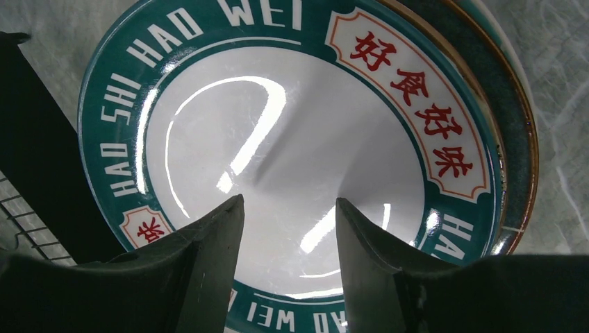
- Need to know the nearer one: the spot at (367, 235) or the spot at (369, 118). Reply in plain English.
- That would be the spot at (367, 235).
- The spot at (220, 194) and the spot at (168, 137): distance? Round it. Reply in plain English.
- That's roughly 4 cm.
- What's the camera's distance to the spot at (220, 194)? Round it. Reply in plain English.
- About 17 cm.
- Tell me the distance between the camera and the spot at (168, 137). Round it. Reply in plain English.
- Close to 16 cm.
